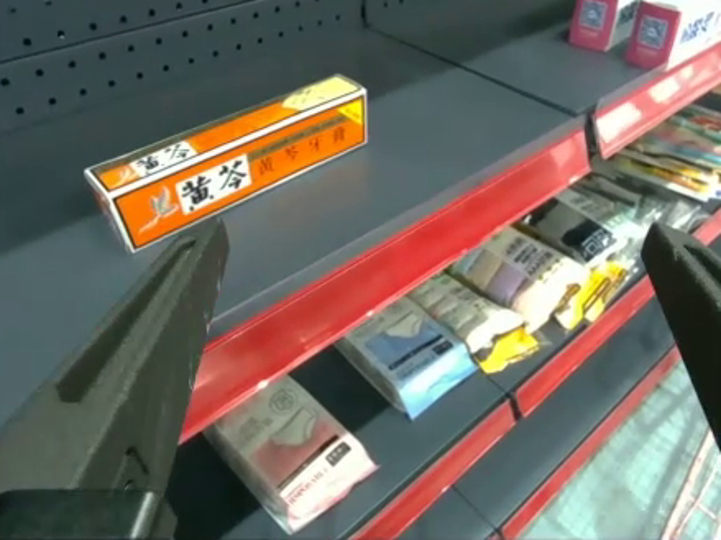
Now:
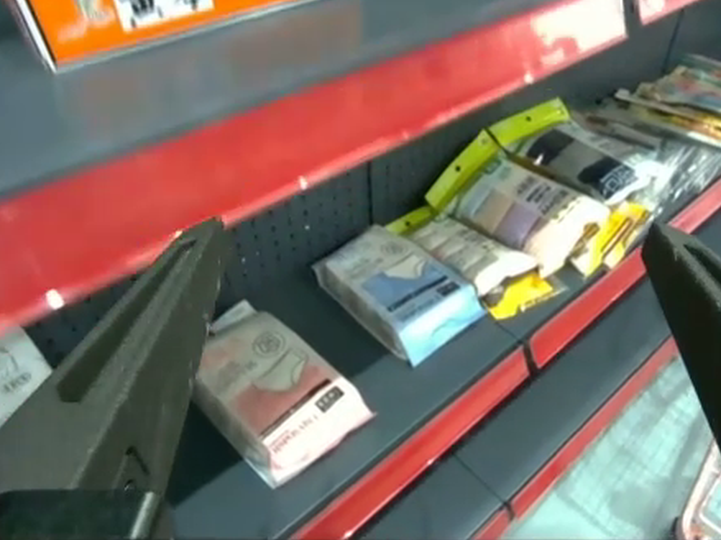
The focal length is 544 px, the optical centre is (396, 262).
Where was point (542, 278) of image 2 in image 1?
[528, 333]
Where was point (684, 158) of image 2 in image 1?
[660, 214]
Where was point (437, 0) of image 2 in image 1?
[430, 169]
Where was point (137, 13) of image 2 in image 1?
[194, 202]
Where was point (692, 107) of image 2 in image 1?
[672, 158]
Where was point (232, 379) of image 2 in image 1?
[252, 435]
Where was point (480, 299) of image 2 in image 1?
[472, 356]
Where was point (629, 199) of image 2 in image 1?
[608, 258]
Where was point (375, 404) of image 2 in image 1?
[377, 457]
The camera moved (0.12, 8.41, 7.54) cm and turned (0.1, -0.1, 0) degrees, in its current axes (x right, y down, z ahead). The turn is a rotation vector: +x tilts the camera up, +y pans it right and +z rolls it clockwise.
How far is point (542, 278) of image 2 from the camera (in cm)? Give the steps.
Same point in image 1: (528, 333)
Lens distortion: small
Without the rotation = (528, 333) rotated by (-0.1, 0.1, 0) degrees = (529, 334)
Parallax in y = 334 − 278 = 56 px
Pixels from centre = 334 − 262 = 72 px
Depth = (focal length × move down − pixels from centre × move ahead) ÷ parallax = (544 × 8.41 − 72 × 7.54) ÷ 56 = (4575.04 − 542.88) ÷ 56 = 4032.16 ÷ 56 = 72.0 cm
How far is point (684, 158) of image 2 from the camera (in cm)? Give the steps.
Same point in image 1: (660, 214)
Lens distortion: small
Without the rotation = (660, 214) rotated by (-0.1, 0.1, 0) degrees = (661, 215)
Parallax in y = 215 − 158 = 57 px
Pixels from centre = 215 − 262 = -47 px
Depth = (focal length × move down − pixels from centre × move ahead) ÷ parallax = (544 × 8.41 − (-47) × 7.54) ÷ 57 = (4575.04 − (-354.38)) ÷ 57 = 4929.42 ÷ 57 = 86.5 cm
